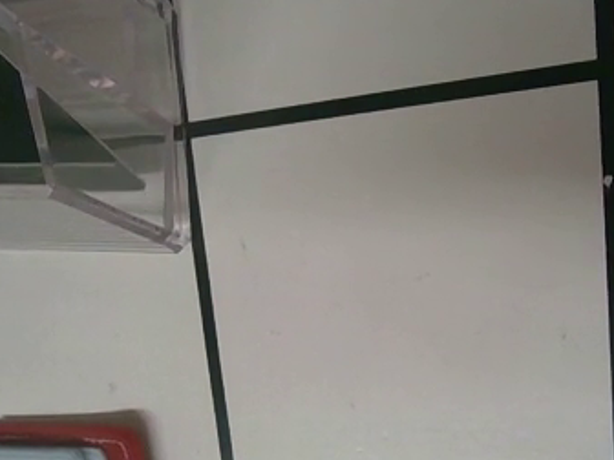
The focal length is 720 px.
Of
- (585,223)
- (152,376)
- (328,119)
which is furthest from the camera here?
(152,376)

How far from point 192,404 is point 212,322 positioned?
2.5 centimetres

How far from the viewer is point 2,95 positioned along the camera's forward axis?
0.152 meters

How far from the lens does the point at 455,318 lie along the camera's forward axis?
16.2 cm

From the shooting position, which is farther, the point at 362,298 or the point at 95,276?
the point at 95,276

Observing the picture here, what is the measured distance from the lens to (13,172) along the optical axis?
0.514 feet

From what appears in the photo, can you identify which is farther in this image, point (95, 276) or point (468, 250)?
point (95, 276)

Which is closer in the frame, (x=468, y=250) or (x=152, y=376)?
(x=468, y=250)

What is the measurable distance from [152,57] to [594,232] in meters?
0.108

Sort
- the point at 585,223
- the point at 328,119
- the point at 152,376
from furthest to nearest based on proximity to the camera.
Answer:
the point at 152,376 > the point at 328,119 > the point at 585,223

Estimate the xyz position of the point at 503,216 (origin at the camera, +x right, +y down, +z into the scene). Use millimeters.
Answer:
(42, -3, 156)

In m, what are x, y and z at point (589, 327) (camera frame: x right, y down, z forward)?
(0.060, 0.021, 0.150)

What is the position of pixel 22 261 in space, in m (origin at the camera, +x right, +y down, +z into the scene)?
(-0.083, 0.010, 0.212)

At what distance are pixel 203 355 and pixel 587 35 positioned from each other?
11.8 centimetres

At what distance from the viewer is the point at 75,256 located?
20.4 cm

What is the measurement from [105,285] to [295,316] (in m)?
0.058

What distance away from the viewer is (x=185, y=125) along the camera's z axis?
18.5cm

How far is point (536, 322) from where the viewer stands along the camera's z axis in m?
0.155

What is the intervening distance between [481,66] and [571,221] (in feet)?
0.123

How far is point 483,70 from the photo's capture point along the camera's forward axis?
0.507 feet

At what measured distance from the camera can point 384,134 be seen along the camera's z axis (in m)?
0.165

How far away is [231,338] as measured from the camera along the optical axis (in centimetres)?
18.6

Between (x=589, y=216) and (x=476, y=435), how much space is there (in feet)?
0.182
